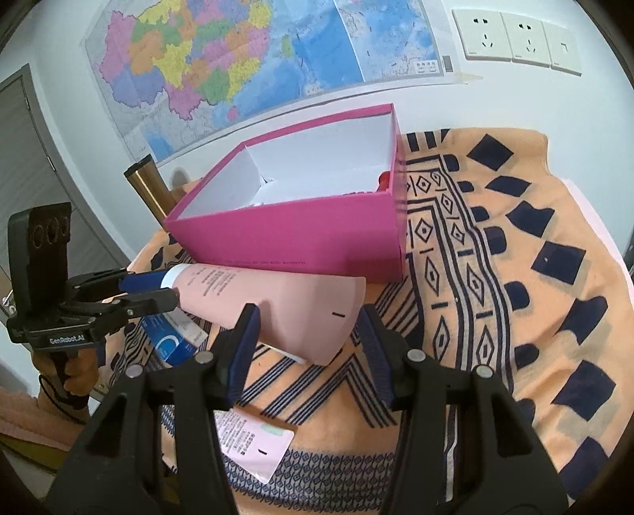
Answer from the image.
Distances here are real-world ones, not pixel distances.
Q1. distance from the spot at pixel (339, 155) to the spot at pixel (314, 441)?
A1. 39.9 cm

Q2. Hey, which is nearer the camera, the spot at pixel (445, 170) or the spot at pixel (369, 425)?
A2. The spot at pixel (369, 425)

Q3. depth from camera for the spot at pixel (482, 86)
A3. 23.9 cm

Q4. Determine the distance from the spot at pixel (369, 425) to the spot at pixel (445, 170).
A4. 36.2 cm

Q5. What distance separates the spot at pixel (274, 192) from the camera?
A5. 44.6 cm

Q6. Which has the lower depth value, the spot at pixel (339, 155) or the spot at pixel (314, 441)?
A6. The spot at pixel (314, 441)

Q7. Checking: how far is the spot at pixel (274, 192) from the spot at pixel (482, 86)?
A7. 41.7 cm

